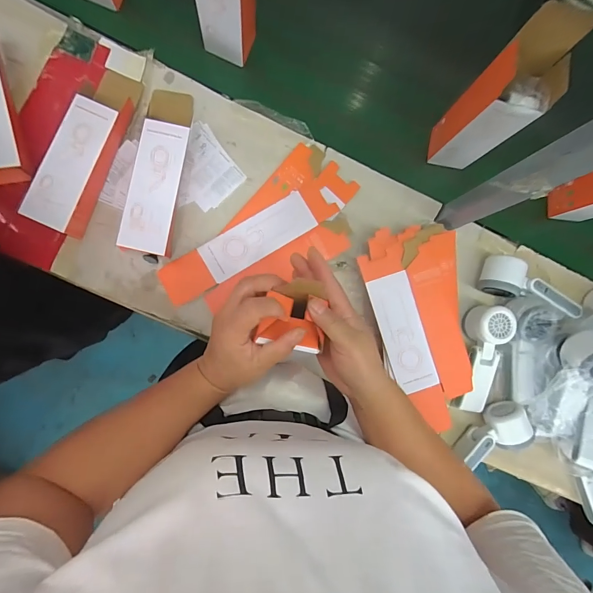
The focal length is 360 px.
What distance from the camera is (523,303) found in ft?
1.851

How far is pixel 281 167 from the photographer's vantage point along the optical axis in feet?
1.852

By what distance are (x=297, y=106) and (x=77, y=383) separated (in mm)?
1101

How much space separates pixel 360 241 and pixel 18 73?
1.816ft

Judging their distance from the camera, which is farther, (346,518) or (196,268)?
(196,268)

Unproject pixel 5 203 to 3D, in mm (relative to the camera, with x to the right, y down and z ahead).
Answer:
(-418, -132, 520)

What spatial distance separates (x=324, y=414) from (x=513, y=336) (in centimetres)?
34.1

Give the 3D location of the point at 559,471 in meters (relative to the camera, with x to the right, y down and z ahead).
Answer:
(0.421, 0.281, 0.585)

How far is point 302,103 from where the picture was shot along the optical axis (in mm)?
738

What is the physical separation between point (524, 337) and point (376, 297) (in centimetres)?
23.4

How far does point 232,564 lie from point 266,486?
4.3cm

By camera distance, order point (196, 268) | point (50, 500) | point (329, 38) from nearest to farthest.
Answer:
point (50, 500), point (196, 268), point (329, 38)

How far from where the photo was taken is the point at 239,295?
340mm

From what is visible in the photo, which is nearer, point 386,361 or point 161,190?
point 161,190

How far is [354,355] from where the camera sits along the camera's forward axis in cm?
33.7

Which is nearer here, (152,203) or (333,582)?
(333,582)

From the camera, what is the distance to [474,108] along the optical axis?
0.468 metres

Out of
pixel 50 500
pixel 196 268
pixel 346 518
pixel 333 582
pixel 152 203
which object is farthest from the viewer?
pixel 196 268

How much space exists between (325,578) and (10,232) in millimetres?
589

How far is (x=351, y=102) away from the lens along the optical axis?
2.333 ft

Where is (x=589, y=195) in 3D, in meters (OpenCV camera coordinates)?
(0.429, -0.147, 0.546)

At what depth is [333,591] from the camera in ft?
0.569

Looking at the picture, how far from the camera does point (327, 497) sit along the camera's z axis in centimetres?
21.1
